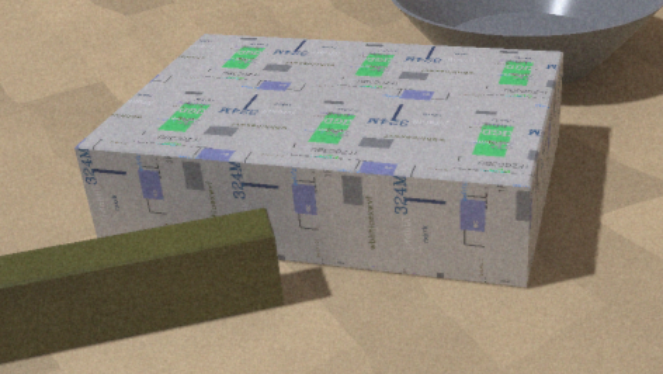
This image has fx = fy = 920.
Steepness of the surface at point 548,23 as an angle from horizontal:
0 degrees
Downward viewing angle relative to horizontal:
30 degrees
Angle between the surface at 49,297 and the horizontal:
90 degrees
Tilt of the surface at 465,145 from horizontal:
0 degrees
